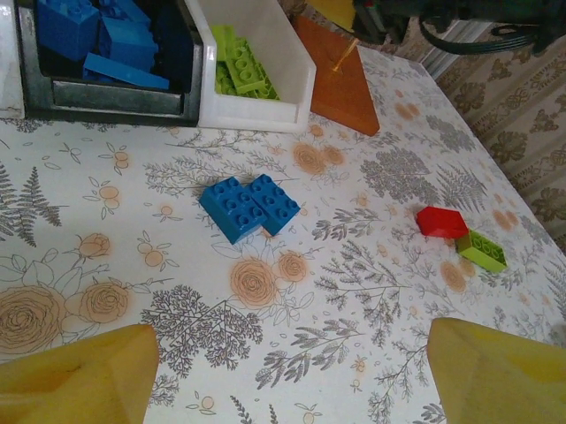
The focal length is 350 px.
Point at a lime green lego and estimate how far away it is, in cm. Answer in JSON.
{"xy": [486, 253], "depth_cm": 43.3}
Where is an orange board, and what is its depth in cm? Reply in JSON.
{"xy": [342, 101], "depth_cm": 46.5}
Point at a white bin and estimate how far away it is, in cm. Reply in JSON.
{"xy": [260, 21], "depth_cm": 39.9}
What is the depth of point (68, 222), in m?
0.230
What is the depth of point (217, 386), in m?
0.221
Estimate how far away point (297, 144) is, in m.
0.397
